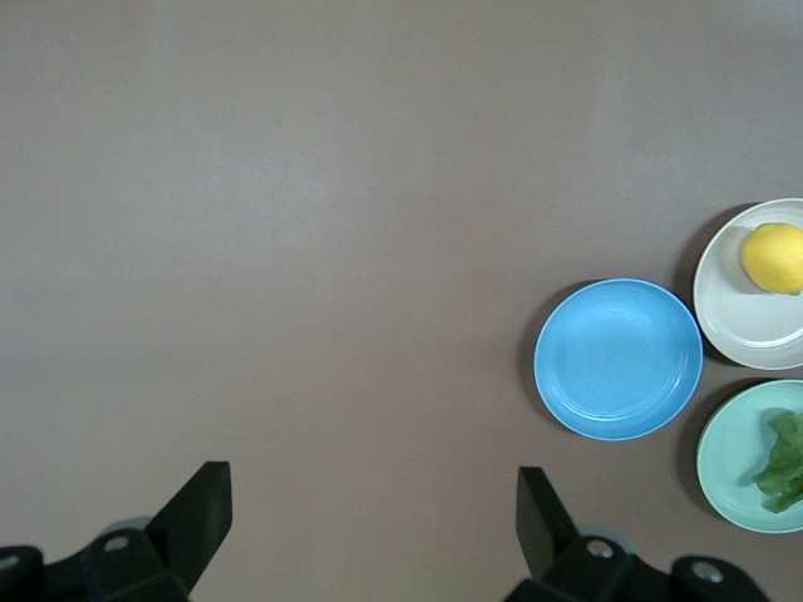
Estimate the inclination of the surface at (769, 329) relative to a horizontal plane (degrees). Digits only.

3

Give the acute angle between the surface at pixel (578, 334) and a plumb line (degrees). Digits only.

86

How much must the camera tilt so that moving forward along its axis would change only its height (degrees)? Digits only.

8

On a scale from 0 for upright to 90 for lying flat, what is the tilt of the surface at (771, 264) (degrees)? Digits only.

48

